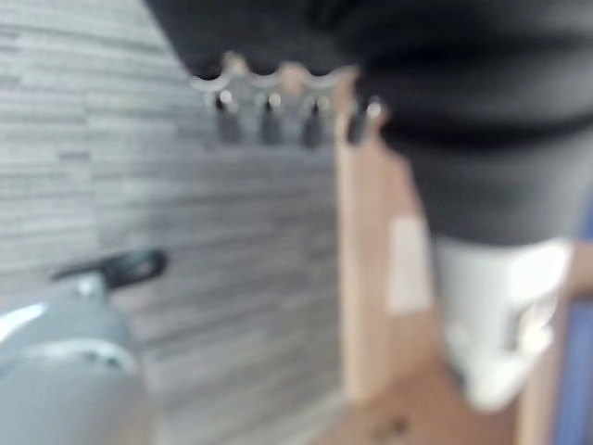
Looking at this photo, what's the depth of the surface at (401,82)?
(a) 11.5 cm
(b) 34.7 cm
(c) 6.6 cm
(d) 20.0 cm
(c)
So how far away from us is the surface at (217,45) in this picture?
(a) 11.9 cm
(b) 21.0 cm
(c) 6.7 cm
(a)
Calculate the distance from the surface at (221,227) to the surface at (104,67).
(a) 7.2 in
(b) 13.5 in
(b)
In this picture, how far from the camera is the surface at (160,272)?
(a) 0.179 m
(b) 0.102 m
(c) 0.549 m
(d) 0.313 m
(c)
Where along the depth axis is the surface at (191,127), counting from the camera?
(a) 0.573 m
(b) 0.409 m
(a)
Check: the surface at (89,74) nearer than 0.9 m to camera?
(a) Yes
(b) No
(a)
